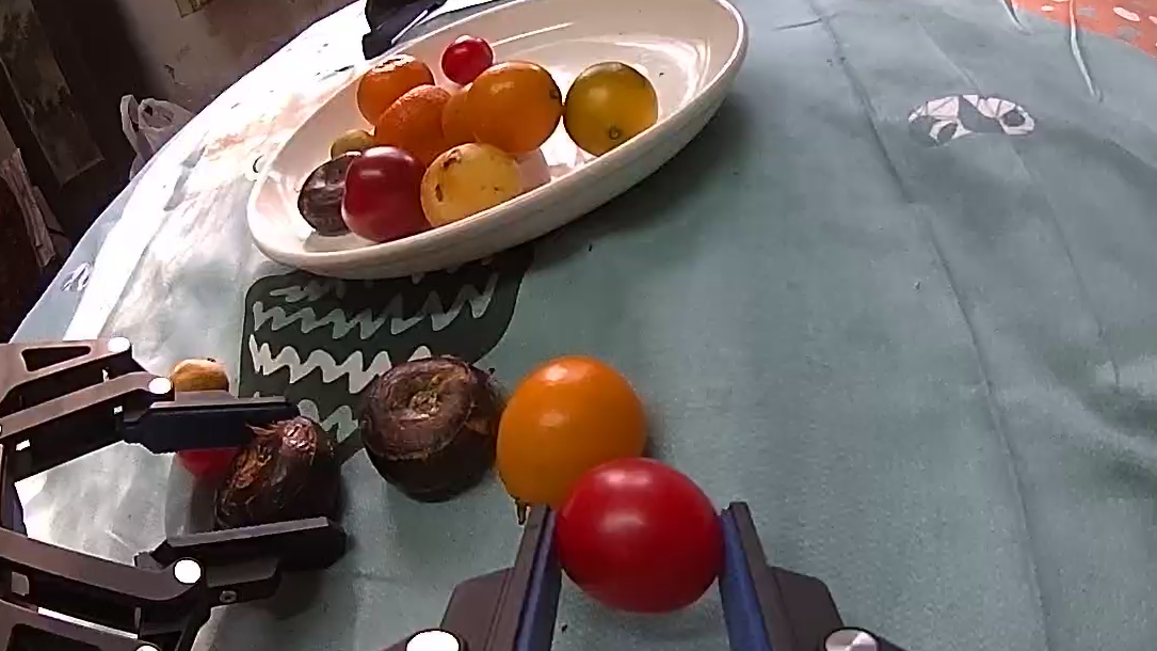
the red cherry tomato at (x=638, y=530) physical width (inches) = 1.2
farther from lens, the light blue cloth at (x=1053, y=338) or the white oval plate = white oval plate
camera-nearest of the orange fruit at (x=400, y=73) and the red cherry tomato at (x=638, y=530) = red cherry tomato
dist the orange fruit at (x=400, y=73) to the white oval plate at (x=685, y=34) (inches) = 6.2
